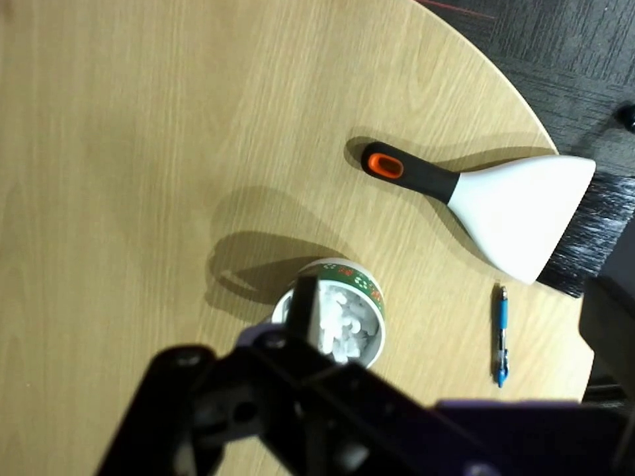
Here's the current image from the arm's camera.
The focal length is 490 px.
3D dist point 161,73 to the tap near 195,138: No tap in view.
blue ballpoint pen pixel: 503,335
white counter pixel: Not visible.
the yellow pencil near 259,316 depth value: Can't see any yellow pencil.
